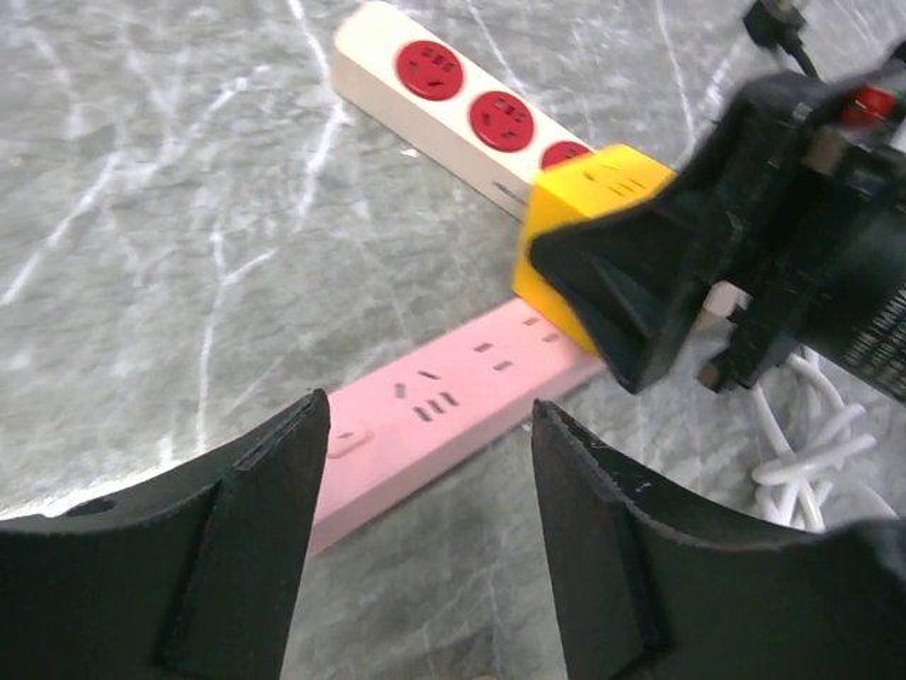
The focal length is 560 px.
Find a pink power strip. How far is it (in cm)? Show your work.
Position in the image: (419, 414)
Edge pixels: (395, 362), (459, 462)
Size in the image = √((459 − 395)² + (462 − 362)²) = 119 px
Real size ≈ 4.9 cm
Depth = focal length × real size ÷ size in the image = 560 × 4.9 ÷ 119 = 23.1 cm
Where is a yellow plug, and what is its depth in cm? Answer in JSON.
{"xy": [602, 183], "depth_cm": 22.1}
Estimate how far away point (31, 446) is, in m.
0.21
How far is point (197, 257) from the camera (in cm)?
25.1
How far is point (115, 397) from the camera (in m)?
0.23
